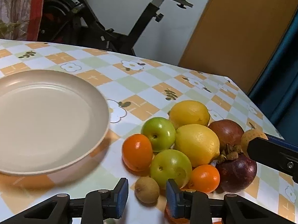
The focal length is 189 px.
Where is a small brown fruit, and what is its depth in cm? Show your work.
Pixel: (147, 190)
Edges: (134, 192), (160, 190)
Apparent size = √((160 − 134)² + (192 − 190)²) = 26 px
Real size ≈ 2.6 cm
Distance = focal length × real size / apparent size = 189 × 2.6 / 26 = 18.9 cm
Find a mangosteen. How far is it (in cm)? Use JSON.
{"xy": [236, 171], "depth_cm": 20.9}
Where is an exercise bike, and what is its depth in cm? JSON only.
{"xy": [90, 18], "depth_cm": 90.6}
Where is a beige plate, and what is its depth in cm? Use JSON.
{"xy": [37, 121], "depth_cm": 21.0}
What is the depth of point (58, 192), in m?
0.166
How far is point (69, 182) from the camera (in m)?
0.178
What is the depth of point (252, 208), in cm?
7.6
